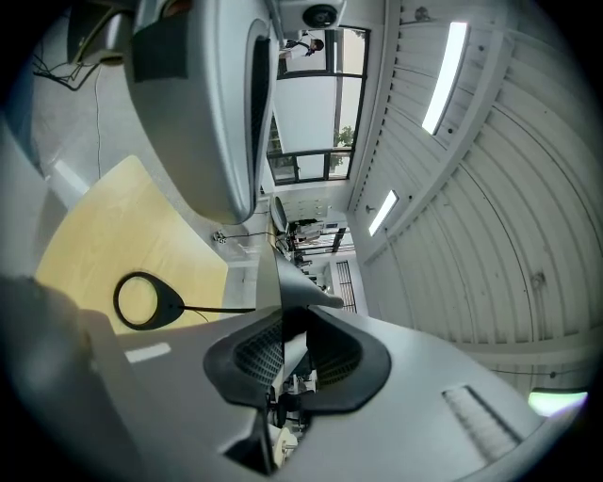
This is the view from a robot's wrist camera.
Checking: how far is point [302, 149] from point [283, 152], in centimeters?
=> 36.3 centimeters
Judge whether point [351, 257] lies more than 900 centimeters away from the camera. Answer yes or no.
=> no
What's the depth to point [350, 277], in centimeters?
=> 389.2 centimeters
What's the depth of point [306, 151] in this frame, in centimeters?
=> 236.3 centimeters
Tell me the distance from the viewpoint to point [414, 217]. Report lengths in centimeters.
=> 165.8 centimeters
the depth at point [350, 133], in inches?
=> 83.8 inches
